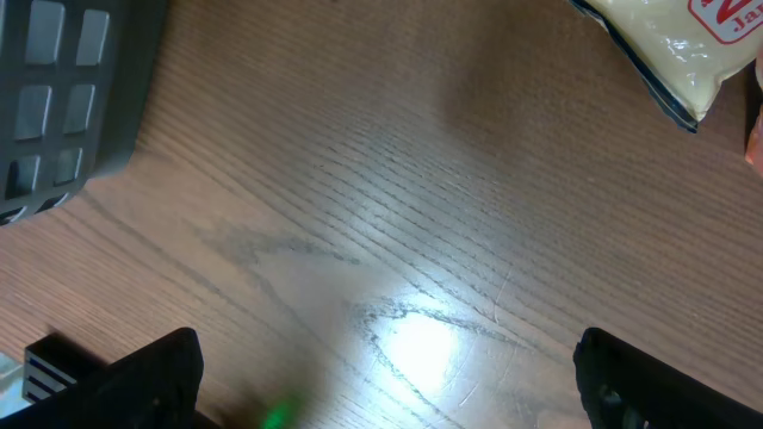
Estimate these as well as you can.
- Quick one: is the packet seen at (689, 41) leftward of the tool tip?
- No
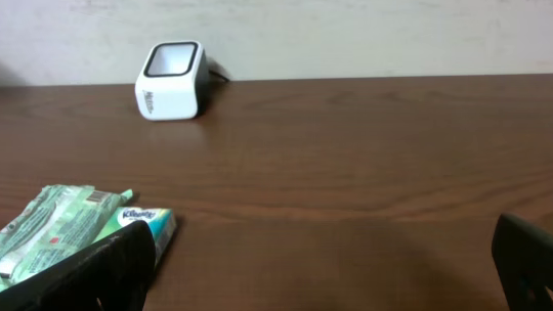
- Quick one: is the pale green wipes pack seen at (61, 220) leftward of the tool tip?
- Yes
